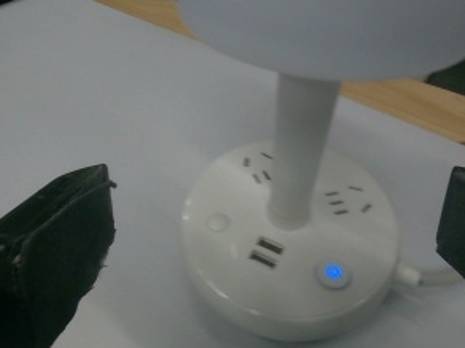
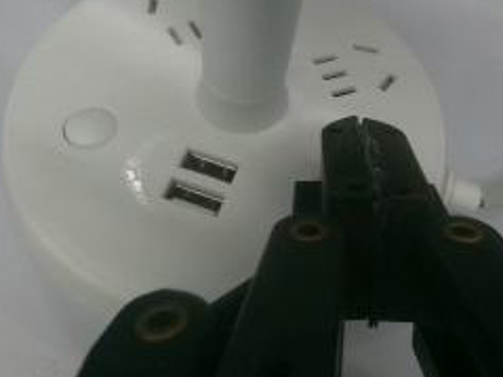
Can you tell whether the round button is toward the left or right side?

Left.

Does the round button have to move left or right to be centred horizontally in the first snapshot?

Left.

